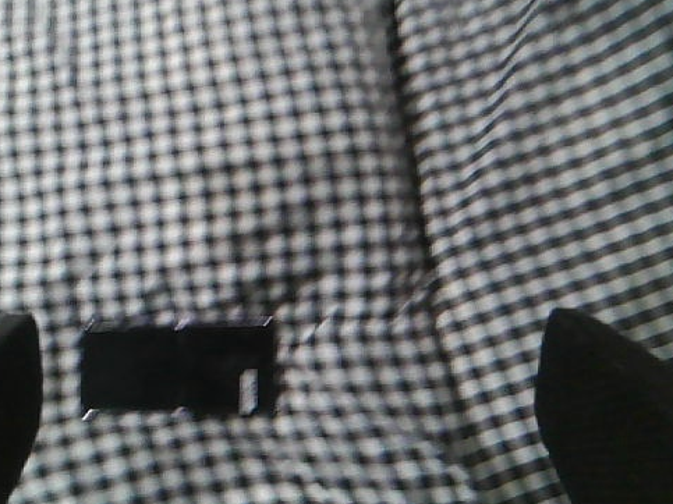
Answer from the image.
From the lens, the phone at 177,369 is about 565 millimetres away.
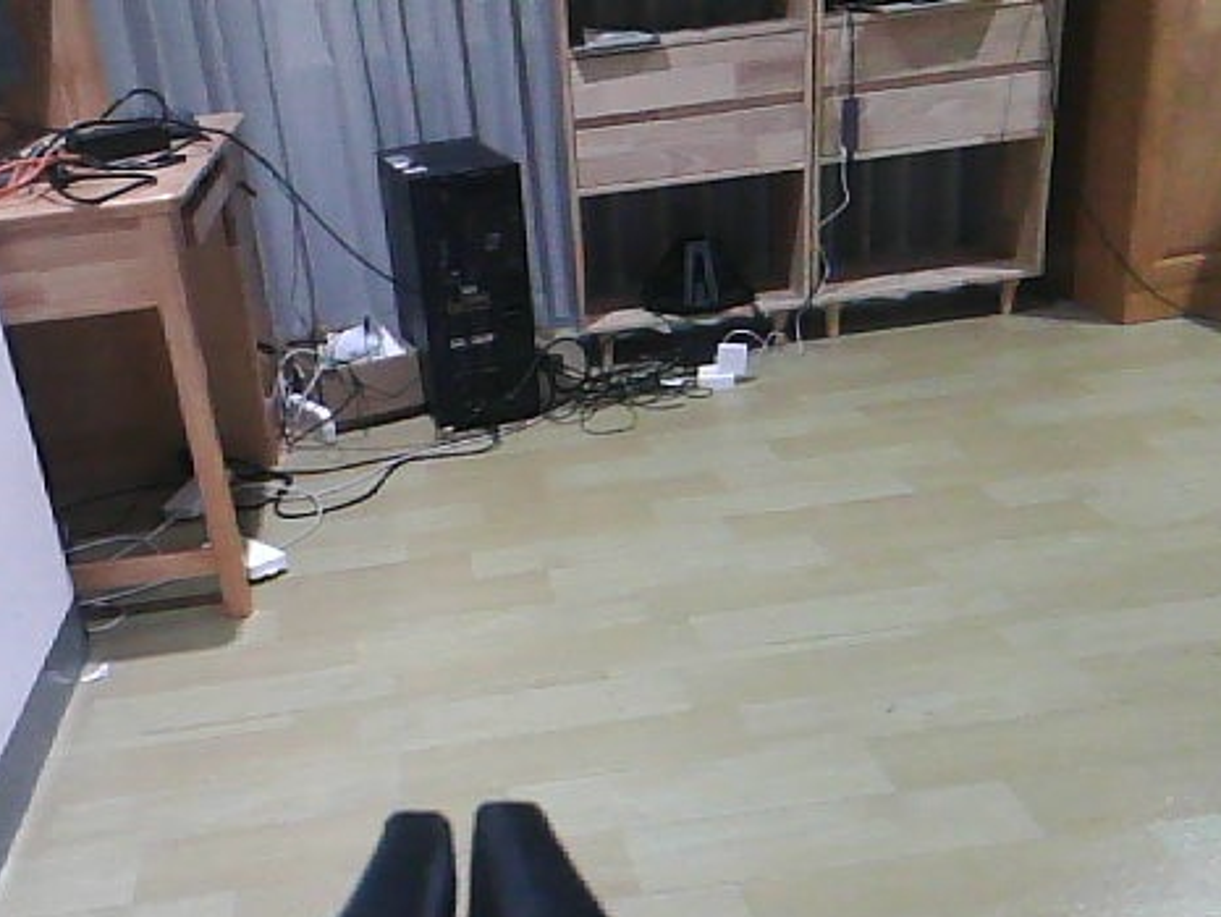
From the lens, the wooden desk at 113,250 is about 2003 millimetres away.
